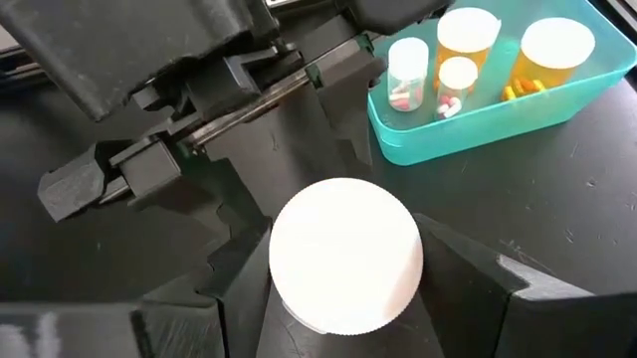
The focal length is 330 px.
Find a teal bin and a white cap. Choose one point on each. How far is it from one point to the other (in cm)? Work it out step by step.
Teal bin: pixel (419, 138), depth ≈ 23.6 cm
White cap: pixel (345, 245), depth ≈ 9.3 cm
Difference across the image ≈ 8.1 cm
Depth difference = 23.6 - 9.3 = 14.3 cm
Straight-line distance = sqrt(difference across the image^2 + depth difference^2) = sqrt(8.1^2 + 14.3^2) = 16.4 cm
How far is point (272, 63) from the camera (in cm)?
13.6
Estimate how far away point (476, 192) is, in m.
0.261
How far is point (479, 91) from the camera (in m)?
0.303
